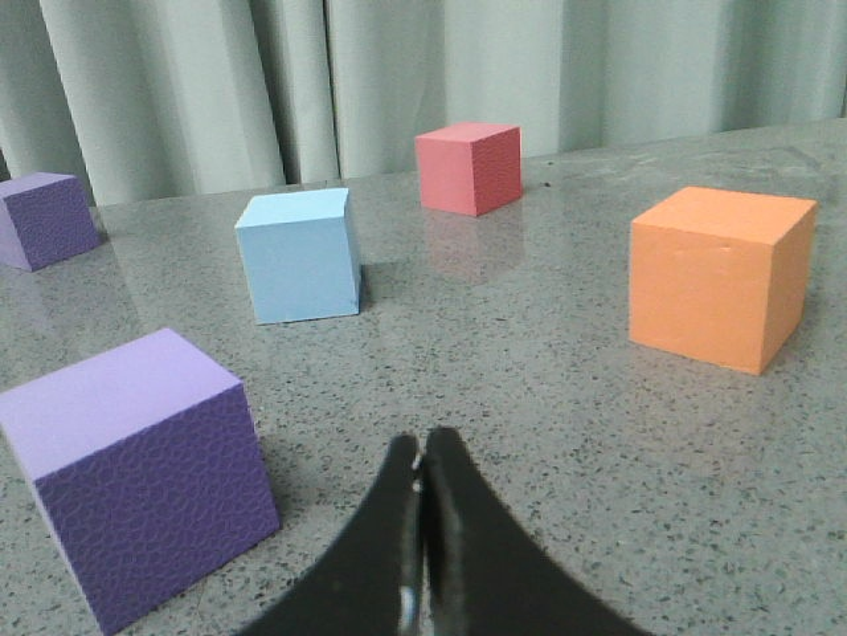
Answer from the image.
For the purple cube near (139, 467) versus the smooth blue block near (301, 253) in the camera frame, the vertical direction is down.
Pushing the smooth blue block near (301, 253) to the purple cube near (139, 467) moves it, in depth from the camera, closer
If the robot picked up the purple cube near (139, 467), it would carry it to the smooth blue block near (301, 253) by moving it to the right in the frame.
